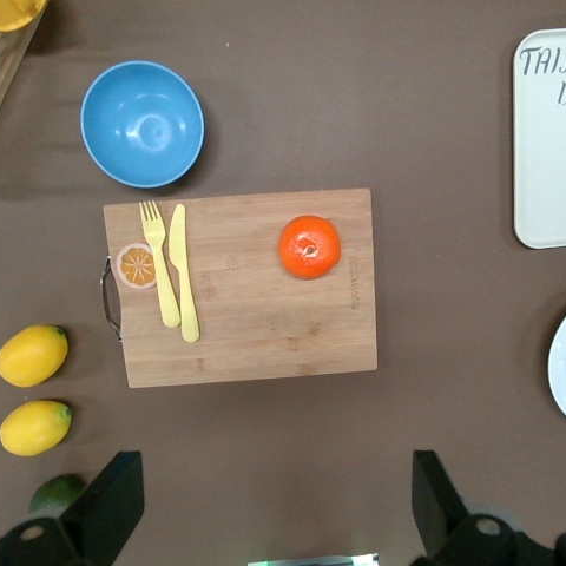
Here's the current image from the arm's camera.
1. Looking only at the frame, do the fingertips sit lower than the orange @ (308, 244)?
Yes.
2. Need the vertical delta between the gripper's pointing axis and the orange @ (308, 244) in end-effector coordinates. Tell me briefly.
Nudge it 8.0 cm up.
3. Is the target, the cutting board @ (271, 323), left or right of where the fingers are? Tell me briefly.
Left, judging by the image.
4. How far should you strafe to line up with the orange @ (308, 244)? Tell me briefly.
Maybe 1.0 cm right.
